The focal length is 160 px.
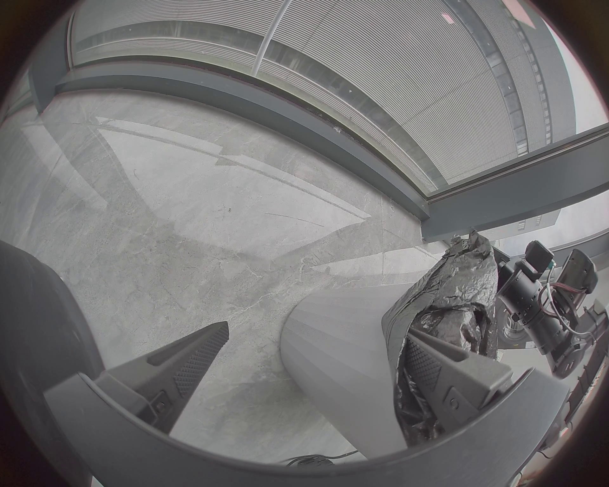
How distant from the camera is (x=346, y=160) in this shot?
35.3 centimetres

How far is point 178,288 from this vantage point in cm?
17.8

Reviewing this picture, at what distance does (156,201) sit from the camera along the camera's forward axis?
174mm

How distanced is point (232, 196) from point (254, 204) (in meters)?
0.036

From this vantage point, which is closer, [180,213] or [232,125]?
[180,213]

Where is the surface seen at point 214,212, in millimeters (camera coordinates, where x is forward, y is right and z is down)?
(215, -130, -45)

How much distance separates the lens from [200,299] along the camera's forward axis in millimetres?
188

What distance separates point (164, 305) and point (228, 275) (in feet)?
0.326

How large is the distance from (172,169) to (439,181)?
0.694 meters

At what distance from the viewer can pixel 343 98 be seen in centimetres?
26.8

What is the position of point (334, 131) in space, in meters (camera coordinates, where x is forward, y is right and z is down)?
(0.316, 0.064, -0.249)

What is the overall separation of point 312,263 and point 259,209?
5.01 inches

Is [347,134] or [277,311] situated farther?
[347,134]

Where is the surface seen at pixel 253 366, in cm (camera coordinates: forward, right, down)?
(21.1, -8.0, 18.6)

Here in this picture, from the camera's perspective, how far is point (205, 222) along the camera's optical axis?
20.7cm

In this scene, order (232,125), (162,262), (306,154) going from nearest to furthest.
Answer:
(162,262) < (232,125) < (306,154)

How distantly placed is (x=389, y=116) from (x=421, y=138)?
110mm

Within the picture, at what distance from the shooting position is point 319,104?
0.284 metres

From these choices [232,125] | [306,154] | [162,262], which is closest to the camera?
[162,262]

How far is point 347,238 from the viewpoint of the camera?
13.26 inches

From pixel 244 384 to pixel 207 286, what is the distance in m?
0.161

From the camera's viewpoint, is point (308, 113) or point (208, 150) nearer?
point (208, 150)

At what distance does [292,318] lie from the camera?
0.767ft
